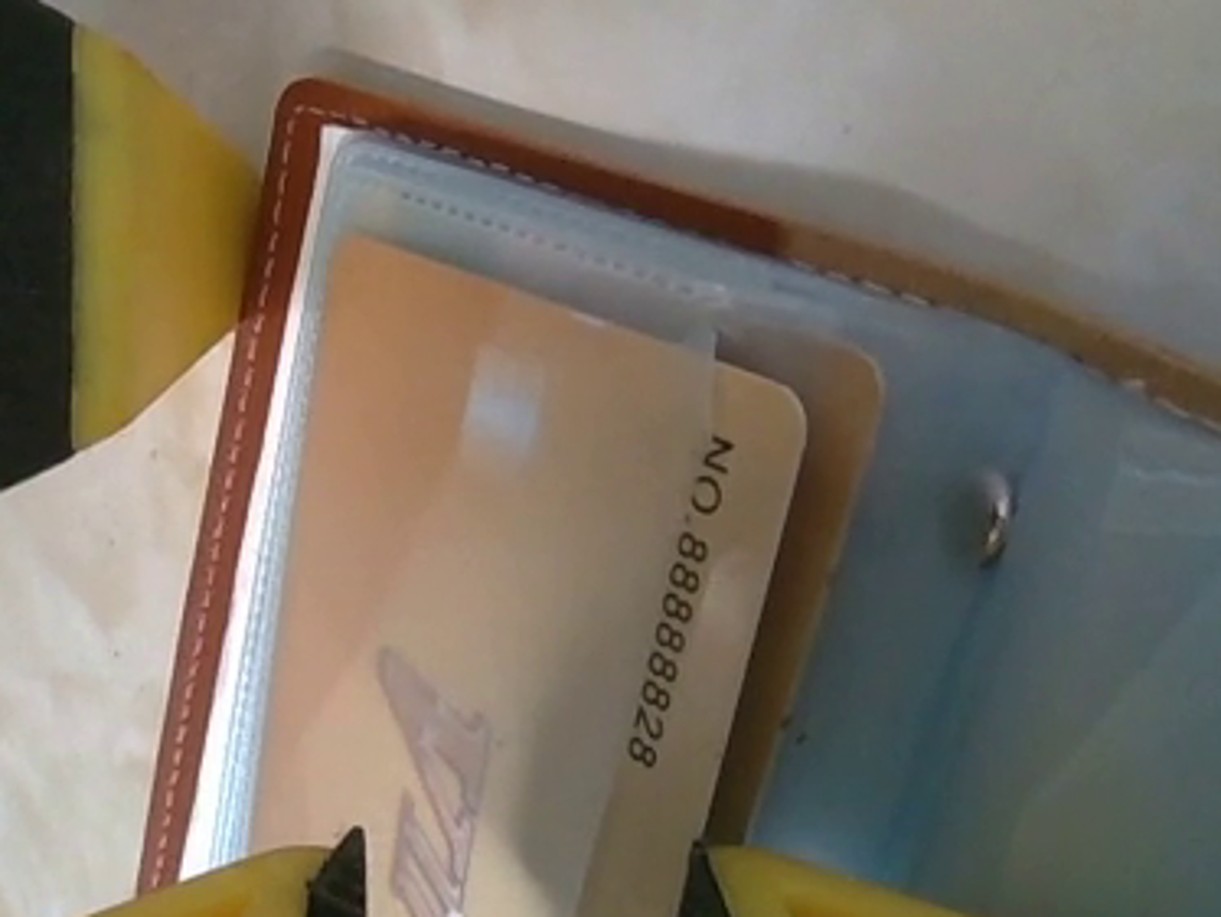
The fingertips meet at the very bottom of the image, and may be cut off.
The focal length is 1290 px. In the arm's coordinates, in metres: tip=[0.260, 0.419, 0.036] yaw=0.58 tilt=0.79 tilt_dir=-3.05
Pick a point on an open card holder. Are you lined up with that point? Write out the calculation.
Open card holder: pixel (213, 575)
Where the gripper would land if lowered vertically: (628, 849)
Error right in the image ~ -0.063 m
Error up in the image ~ 0.012 m
Image right, in the arm's axes = (cos(yaw), sin(yaw)) = (cos(0.58), sin(0.58)) = (0.836, 0.548)
Image up, in the arm's axes = (-sin(yaw), cos(yaw)) = (-0.548, 0.836)
Move = error right * image right + error up * image up = -0.063 * (0.836, 0.548) + 0.012 * (-0.548, 0.836) = (-0.059, -0.024) m
New position = tip + move = (0.260, 0.419) + (-0.059, -0.024) = (0.201, 0.395) m
Length of the move = sqrt((-0.059)**2 + (-0.024)**2) = 0.064 m
Lined up (within 0.02 m)? 0.064 >= 0.02, so no
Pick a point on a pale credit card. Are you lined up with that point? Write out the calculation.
Pale credit card: pixel (510, 575)
Where the gripper would land if lowered vertically: (628, 849)
Error right in the image ~ -0.013 m
Error up in the image ~ 0.020 m
Image right, in the arm's axes = (cos(yaw), sin(yaw)) = (cos(0.58), sin(0.58)) = (0.836, 0.548)
Image up, in the arm's axes = (-sin(yaw), cos(yaw)) = (-0.548, 0.836)
Move = error right * image right + error up * image up = -0.013 * (0.836, 0.548) + 0.020 * (-0.548, 0.836) = (-0.022, 0.010) m
New position = tip + move = (0.260, 0.419) + (-0.022, 0.010) = (0.238, 0.429) m
Length of the move = sqrt((-0.022)**2 + 0.010**2) = 0.024 m
Lined up (within 0.02 m)? 0.024 >= 0.02, so no
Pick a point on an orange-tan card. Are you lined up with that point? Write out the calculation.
Orange-tan card: pixel (843, 484)
Where the gripper would land if lowered vertically: (628, 849)
Error right in the image ~ 0.015 m
Error up in the image ~ 0.031 m
Image right, in the arm's axes = (cos(yaw), sin(yaw)) = (cos(0.58), sin(0.58)) = (0.836, 0.548)
Image up, in the arm's axes = (-sin(yaw), cos(yaw)) = (-0.548, 0.836)
Move = error right * image right + error up * image up = 0.015 * (0.836, 0.548) + 0.031 * (-0.548, 0.836) = (-0.004, 0.034) m
New position = tip + move = (0.260, 0.419) + (-0.004, 0.034) = (0.256, 0.453) m
Length of the move = sqrt((-0.004)**2 + 0.034**2) = 0.034 m
Lined up (within 0.02 m)? 0.034 >= 0.02, so no
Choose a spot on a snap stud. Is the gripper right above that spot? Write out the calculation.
Snap stud: pixel (990, 510)
Where the gripper would land if lowered vertically: (628, 849)
Error right in the image ~ 0.025 m
Error up in the image ~ 0.029 m
Image right, in the arm's axes = (cos(yaw), sin(yaw)) = (cos(0.58), sin(0.58)) = (0.836, 0.548)
Image up, in the arm's axes = (-sin(yaw), cos(yaw)) = (-0.548, 0.836)
Move = error right * image right + error up * image up = 0.025 * (0.836, 0.548) + 0.029 * (-0.548, 0.836) = (0.005, 0.038) m
New position = tip + move = (0.260, 0.419) + (0.005, 0.038) = (0.265, 0.457) m
Length of the move = sqrt(0.005**2 + 0.038**2) = 0.038 m
Lined up (within 0.02 m)? 0.038 >= 0.02, so no
